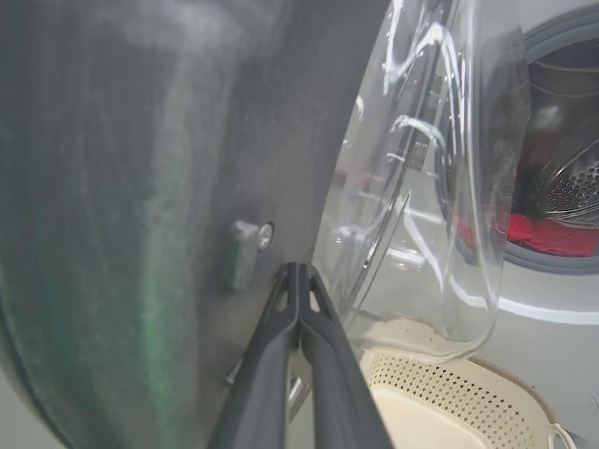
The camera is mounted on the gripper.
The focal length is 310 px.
distance camera point x=498, y=381
A: 80.8 centimetres B: 47.6 centimetres
-> B
does point x=441, y=376 exceed 72 centimetres in distance from the camera
A: Yes B: No
-> B
Kindly provide the distance between point x=498, y=381 and point x=445, y=400.
A: 9.6 centimetres B: 5.9 centimetres
-> A
Is the separation between point x=583, y=216 and the camera under 21 centimetres?
A: Yes B: No
-> B
Give the depth of point x=545, y=70 relative to the camera.
A: 59.1 centimetres B: 35.9 centimetres C: 97.3 centimetres D: 21.8 centimetres
-> B
